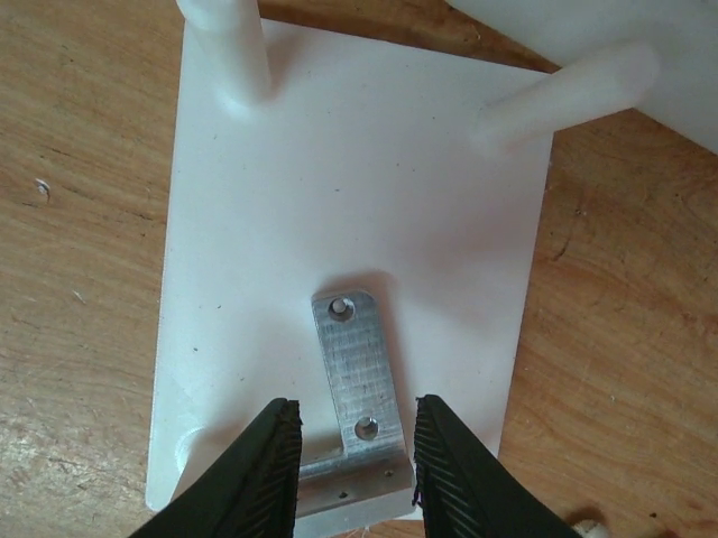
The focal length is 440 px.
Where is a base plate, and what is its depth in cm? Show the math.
Location: (350, 182)
Edge pixels: (165, 261), (523, 294)
Span in the image = sqrt((523 - 165)**2 + (294 - 261)**2) = 360 px
Actual span ~ 11.9 cm
Distance from the camera = focal length * actual span / span in the image = 440 * 11.9 / 360 = 14.5 cm
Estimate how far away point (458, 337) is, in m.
0.15
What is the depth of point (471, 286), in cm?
14.8
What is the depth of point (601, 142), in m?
0.16
